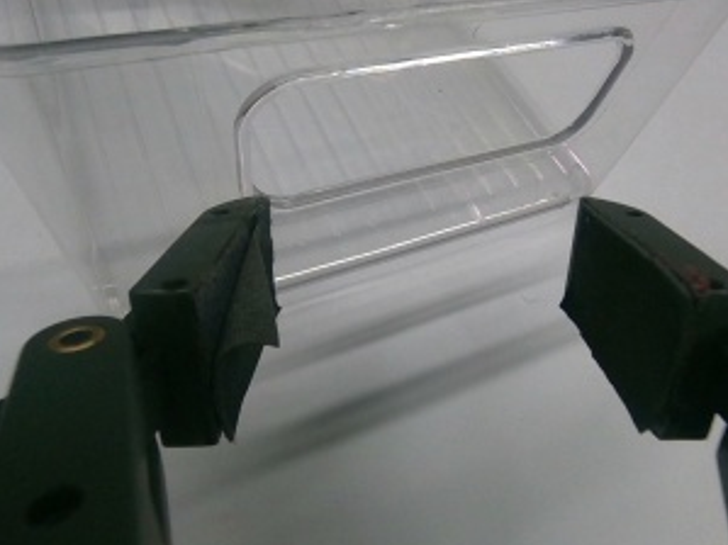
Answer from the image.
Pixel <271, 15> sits 8 in from the camera.
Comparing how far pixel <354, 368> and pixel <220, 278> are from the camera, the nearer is pixel <220, 278>.
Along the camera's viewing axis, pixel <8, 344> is 5 in out.
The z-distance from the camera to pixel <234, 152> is 4 in.
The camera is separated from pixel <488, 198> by 7 in.
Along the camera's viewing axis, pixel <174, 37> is 3 in out.
